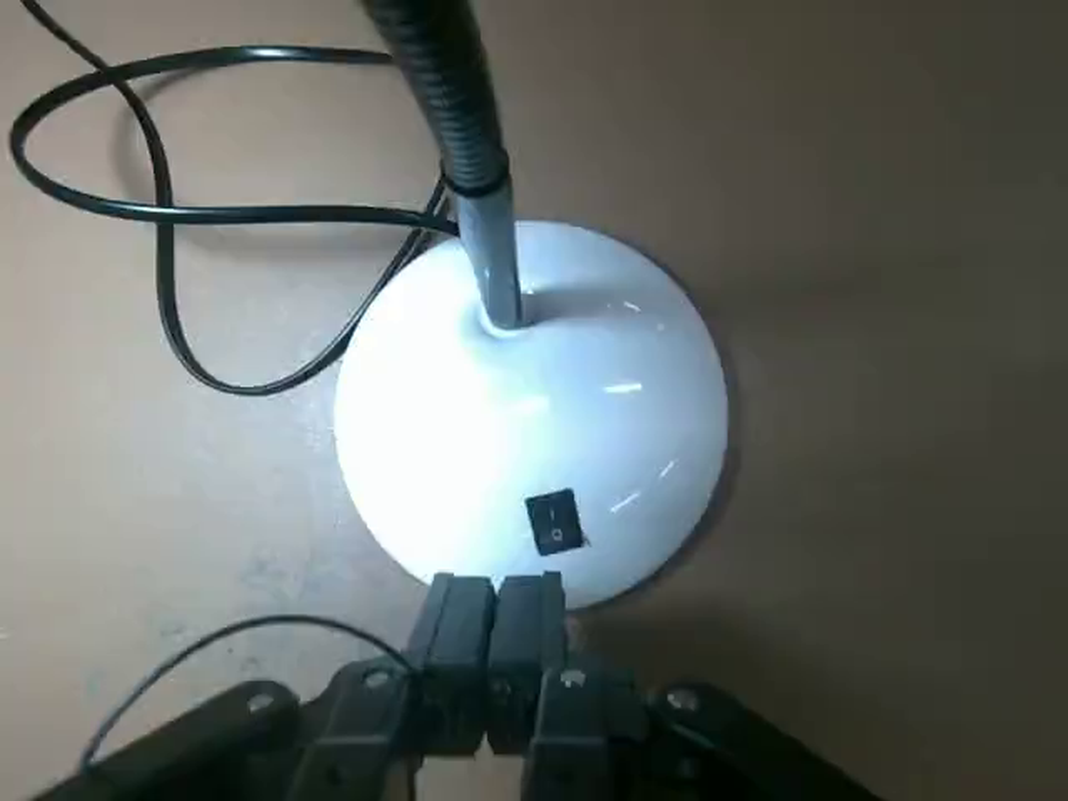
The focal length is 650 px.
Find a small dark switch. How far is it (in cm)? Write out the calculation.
Pixel: (554, 523)
Edges: (548, 492), (561, 551)
Size in the image = √((561 − 548)² + (551 − 492)²) = 60 px
True size ≈ 2.0 cm
Depth = focal length × true size ÷ size in the image = 650 × 2.0 ÷ 60 = 21.7 cm
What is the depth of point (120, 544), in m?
0.236
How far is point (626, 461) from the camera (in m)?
0.222
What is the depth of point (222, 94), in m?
0.249
